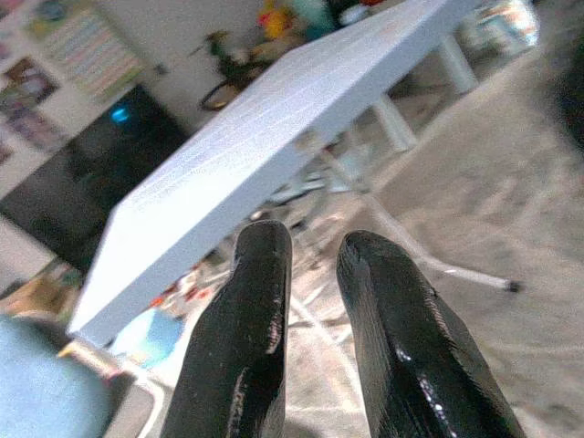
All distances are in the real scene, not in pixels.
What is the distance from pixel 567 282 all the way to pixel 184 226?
2.821ft

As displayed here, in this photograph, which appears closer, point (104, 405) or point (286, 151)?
point (286, 151)

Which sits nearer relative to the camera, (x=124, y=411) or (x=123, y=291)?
(x=123, y=291)

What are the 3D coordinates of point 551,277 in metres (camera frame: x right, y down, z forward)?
(0.607, 0.145, 0.880)

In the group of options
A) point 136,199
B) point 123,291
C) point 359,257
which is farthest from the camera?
point 136,199

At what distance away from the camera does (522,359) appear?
817 mm

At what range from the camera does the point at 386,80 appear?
1.706ft

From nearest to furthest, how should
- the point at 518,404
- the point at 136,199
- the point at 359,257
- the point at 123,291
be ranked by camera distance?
the point at 359,257 < the point at 123,291 < the point at 518,404 < the point at 136,199

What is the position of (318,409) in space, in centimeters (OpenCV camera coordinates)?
(6.6, 53.5, 103.3)

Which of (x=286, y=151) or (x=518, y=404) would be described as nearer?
(x=286, y=151)

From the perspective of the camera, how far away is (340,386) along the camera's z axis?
1.04 m

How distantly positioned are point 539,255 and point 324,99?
2.455 feet

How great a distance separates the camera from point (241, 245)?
0.09 metres

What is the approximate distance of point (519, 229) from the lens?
102.5 centimetres

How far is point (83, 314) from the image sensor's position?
1.628 feet

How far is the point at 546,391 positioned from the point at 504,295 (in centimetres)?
22.8

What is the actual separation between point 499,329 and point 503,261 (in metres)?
0.20

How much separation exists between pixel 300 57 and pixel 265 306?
974 mm

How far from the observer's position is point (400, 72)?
1.722 feet

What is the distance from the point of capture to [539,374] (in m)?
0.79

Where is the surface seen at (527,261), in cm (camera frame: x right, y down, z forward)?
(58.9, 11.3, 94.1)

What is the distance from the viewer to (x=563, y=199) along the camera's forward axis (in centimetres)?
100.5

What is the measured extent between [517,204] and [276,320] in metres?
1.22
